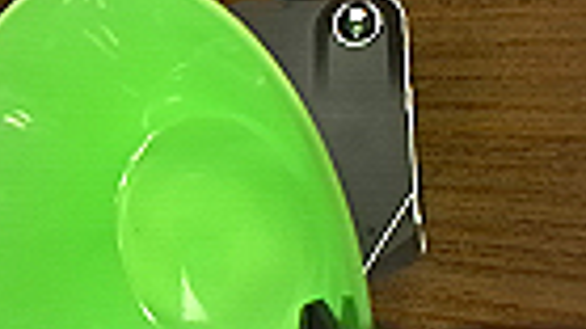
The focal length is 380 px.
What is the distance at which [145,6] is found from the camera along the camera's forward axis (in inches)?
5.22

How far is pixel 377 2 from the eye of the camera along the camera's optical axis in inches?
18.00

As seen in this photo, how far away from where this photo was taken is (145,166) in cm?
17.9

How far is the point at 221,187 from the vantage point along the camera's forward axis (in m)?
0.167

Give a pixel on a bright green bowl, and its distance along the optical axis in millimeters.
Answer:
(132, 166), 181 millimeters

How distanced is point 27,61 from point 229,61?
0.095 metres

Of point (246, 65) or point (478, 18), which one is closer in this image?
point (246, 65)

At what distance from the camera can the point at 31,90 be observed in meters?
0.161

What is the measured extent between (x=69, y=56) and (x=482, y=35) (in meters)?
0.489

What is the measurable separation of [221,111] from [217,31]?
4.5 cm

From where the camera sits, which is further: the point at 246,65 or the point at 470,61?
the point at 470,61

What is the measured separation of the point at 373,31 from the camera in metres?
0.453

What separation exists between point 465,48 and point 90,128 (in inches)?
17.78

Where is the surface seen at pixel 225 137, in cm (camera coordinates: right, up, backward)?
(-3.0, 1.2, -16.5)

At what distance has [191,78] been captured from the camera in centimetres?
15.7

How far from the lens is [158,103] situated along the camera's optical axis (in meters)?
0.174

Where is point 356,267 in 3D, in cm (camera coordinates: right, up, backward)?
(1.9, -3.1, -11.8)
